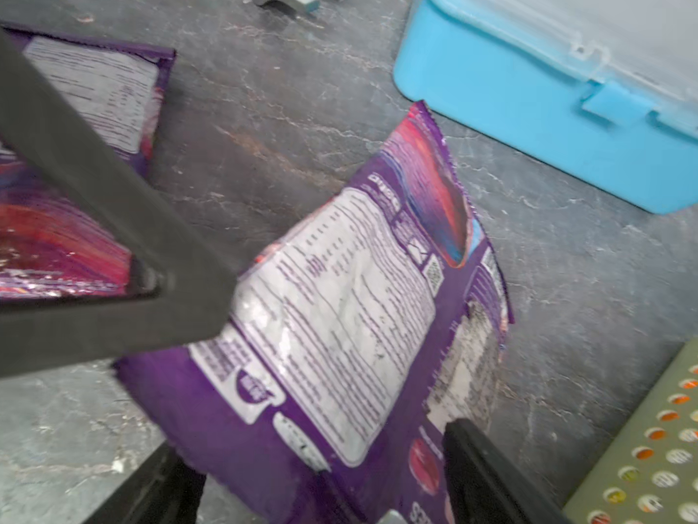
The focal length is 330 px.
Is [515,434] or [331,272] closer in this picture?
[331,272]

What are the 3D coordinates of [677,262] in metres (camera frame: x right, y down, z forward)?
(0.260, 0.000, 0.281)

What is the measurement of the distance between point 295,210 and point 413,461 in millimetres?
136

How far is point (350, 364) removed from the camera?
3.82 inches

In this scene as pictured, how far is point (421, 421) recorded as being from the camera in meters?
0.114

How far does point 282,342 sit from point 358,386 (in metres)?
0.028

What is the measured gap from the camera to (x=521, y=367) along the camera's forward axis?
20.5 cm

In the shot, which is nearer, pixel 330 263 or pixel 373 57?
pixel 330 263

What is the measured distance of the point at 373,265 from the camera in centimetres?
11.3

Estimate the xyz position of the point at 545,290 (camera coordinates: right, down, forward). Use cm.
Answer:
(13.1, 1.8, 23.1)

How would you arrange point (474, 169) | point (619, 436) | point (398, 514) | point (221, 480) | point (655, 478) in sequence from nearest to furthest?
1. point (221, 480)
2. point (398, 514)
3. point (655, 478)
4. point (619, 436)
5. point (474, 169)

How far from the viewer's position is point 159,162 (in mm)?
181

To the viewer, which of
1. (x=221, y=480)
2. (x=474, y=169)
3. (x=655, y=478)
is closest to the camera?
(x=221, y=480)

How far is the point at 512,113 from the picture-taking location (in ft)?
0.791

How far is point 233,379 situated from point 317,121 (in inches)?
7.35

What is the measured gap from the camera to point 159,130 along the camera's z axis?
188 mm

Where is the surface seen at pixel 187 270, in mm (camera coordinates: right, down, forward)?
(-35, 2, 69)

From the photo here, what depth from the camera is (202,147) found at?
0.629 ft

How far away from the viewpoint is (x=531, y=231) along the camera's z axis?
0.246 meters

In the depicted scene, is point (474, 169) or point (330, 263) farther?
point (474, 169)

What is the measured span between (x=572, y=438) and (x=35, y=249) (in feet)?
0.939

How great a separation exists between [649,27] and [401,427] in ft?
0.753

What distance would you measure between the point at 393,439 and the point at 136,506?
0.069 meters
